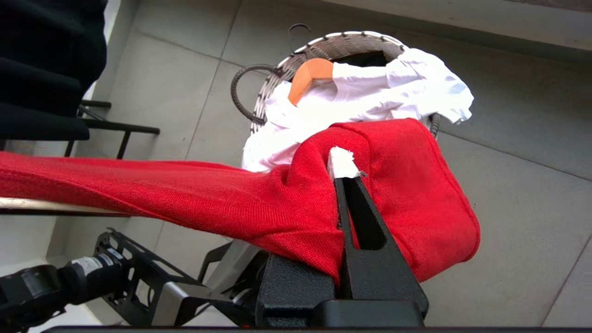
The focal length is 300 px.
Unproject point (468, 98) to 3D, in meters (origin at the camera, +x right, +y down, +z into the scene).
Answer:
(0.300, -0.121, 0.522)

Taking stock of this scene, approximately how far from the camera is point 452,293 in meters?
0.784

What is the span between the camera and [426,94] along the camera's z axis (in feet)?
1.607

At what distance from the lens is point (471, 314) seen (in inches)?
30.05

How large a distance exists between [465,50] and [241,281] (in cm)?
86.6

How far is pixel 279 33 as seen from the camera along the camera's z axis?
106.3 cm

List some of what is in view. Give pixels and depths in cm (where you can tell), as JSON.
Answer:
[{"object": "orange-brown hanger", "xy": [310, 74]}, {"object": "laundry basket", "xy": [277, 70], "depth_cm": 66.8}]

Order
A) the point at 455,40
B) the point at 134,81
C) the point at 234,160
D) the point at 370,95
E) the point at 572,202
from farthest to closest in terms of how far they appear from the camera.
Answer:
the point at 134,81, the point at 234,160, the point at 455,40, the point at 572,202, the point at 370,95

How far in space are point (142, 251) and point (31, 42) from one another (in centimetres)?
46.3

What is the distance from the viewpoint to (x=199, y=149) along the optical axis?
121.1cm

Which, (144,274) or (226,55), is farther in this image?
(226,55)

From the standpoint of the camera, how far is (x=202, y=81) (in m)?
1.219

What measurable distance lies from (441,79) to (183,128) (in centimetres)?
105.0

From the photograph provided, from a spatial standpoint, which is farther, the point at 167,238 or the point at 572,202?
the point at 167,238

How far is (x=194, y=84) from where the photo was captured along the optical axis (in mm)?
1237

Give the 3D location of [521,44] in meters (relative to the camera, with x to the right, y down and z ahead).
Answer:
(0.533, -0.292, 0.703)

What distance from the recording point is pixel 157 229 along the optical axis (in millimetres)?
1298

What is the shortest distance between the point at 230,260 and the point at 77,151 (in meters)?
1.282
